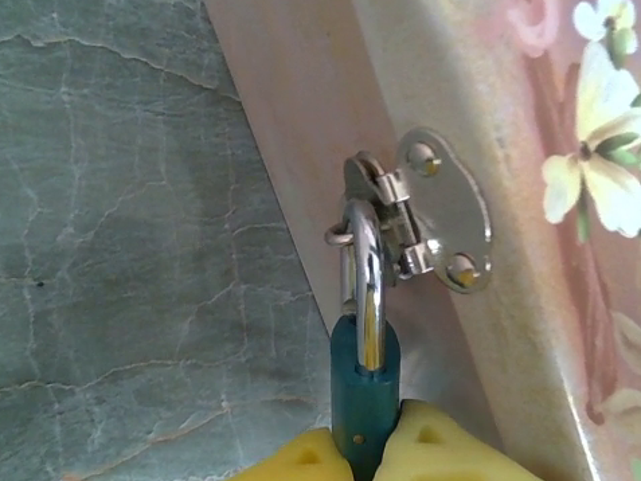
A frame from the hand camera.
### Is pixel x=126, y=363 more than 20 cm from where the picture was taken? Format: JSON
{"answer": false}

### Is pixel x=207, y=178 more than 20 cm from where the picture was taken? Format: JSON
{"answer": false}

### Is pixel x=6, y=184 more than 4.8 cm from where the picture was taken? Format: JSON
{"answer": true}

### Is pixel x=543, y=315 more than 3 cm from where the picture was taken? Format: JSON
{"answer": true}

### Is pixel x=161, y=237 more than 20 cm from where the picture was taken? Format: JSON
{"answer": false}

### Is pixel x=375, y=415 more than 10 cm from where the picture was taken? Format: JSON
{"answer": false}

